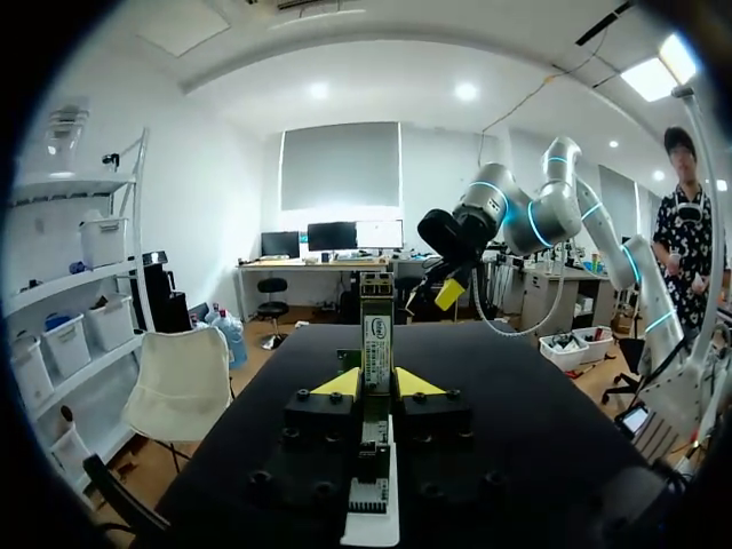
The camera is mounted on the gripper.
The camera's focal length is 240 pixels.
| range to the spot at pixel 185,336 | 0.840 meters |
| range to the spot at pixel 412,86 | 1.858 meters |
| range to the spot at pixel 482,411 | 0.342 meters |
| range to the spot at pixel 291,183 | 3.002 meters |
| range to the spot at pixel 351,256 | 2.883 meters |
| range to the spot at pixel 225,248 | 2.360 meters |
